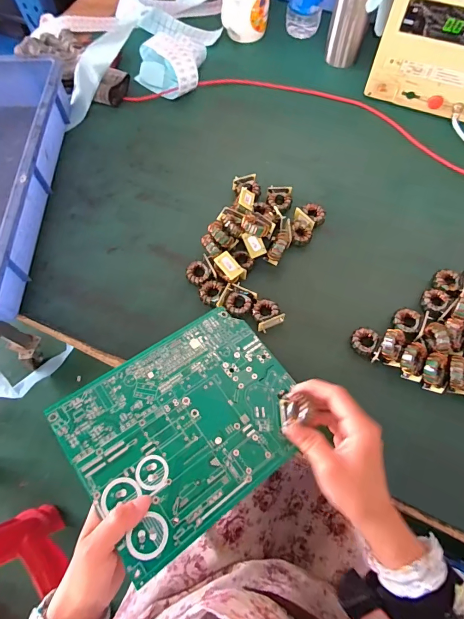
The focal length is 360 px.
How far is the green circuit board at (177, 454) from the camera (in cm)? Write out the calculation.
Edge pixels: (92, 498), (291, 378)
Physical size ≈ 23.5 cm
Size in the image = √((291 - 92)² + (498 - 378)²) = 232 px
Depth = focal length × physical size / size in the image = 360 × 23.5 / 232 = 36.5 cm
